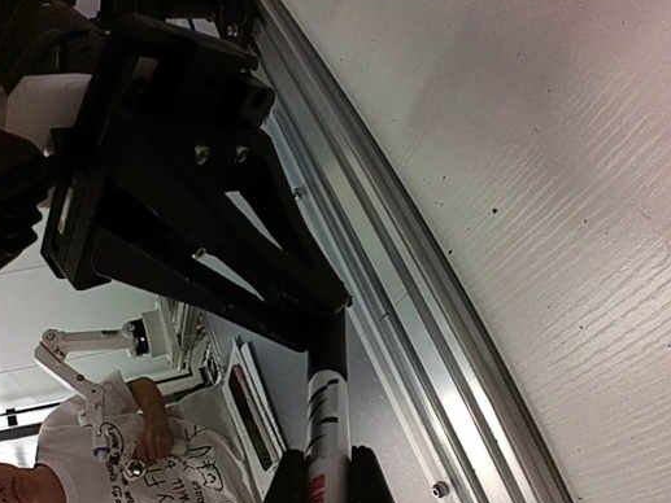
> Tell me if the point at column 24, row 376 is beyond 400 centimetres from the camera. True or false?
False.
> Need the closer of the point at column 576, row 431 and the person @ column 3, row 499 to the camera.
point at column 576, row 431
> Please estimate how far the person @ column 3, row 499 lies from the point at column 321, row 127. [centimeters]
96.9
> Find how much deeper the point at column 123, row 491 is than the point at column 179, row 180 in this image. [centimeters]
67.2
